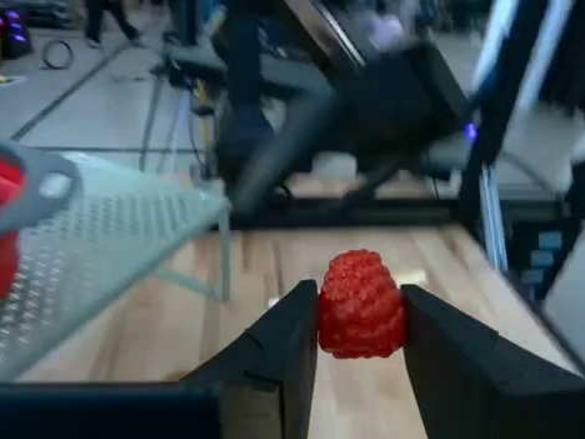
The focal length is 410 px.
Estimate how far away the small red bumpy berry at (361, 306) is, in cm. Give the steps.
Actual size ≈ 2.6 cm
Endpoints: (361, 249), (361, 358)
Apparent size = 358 − 249 = 109 px
Distance from the camera = focal length × actual size ÷ apparent size = 410 × 2.6 ÷ 109 = 9.8 cm
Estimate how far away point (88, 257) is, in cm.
31.7
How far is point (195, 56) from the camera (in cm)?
89.1
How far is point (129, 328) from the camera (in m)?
0.433
